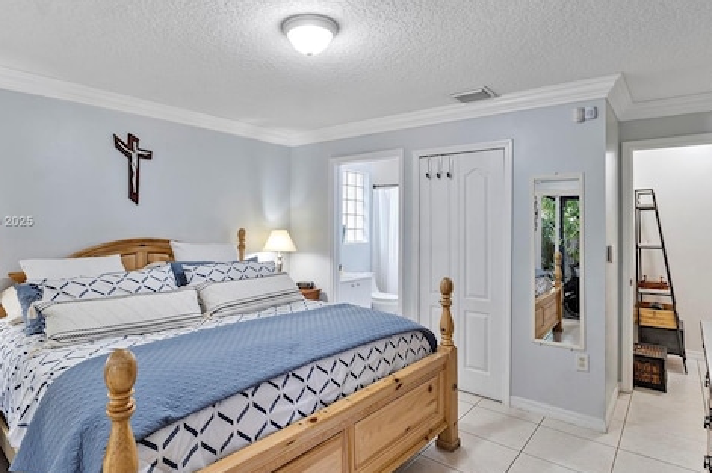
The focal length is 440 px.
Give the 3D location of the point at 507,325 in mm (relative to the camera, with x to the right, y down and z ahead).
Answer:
(1157, 686, 3520)

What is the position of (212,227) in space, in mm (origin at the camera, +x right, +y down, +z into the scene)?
(-1358, -88, 4016)

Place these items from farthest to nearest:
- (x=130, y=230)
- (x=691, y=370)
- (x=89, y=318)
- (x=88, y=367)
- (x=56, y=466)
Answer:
(x=691, y=370), (x=130, y=230), (x=89, y=318), (x=88, y=367), (x=56, y=466)

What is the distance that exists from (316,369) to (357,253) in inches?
156

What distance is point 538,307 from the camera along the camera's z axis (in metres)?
3.41

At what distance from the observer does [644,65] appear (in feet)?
9.17

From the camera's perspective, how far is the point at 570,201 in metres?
3.27

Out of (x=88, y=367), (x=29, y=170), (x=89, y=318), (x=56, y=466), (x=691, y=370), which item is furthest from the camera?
(x=691, y=370)

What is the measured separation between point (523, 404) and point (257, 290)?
219 cm

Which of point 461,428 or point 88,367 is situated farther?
point 461,428

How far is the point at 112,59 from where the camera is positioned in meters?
2.54

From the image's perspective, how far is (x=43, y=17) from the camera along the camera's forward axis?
1991mm

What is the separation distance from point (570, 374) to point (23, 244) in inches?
154

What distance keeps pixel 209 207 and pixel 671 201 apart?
469 cm

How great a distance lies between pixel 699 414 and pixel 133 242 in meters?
4.45

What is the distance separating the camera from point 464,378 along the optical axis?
12.4ft

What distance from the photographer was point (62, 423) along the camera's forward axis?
4.80ft

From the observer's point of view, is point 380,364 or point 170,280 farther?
point 170,280

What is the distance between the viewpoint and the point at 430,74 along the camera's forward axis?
2.94 metres

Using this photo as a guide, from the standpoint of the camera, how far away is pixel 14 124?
2744 millimetres

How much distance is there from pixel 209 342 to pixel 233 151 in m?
2.54

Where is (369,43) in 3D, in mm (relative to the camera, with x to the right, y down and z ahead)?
(69, -1082, 2419)

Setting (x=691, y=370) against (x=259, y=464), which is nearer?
(x=259, y=464)
